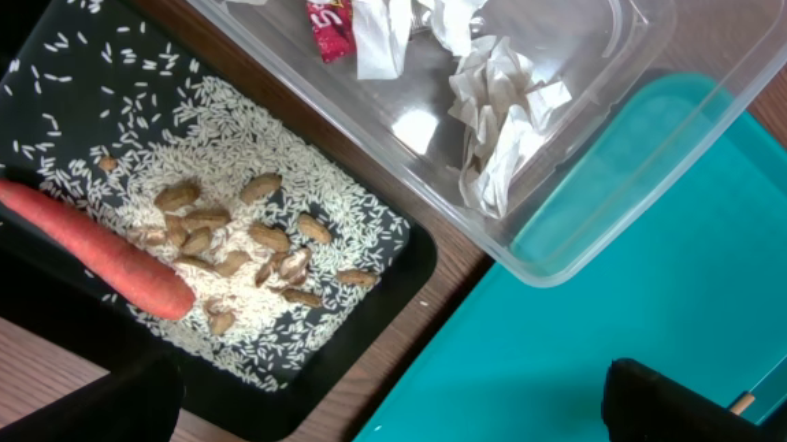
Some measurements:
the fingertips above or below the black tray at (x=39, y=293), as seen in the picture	below
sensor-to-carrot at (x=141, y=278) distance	269 millimetres
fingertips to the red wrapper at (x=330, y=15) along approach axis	176 millimetres
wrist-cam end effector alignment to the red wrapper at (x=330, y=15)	left by 32 millimetres; up by 65 millimetres
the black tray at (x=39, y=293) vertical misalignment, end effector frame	down by 90 millimetres
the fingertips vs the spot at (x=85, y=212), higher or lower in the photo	lower
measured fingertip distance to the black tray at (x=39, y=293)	282 millimetres
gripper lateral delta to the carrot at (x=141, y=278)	left by 153 millimetres
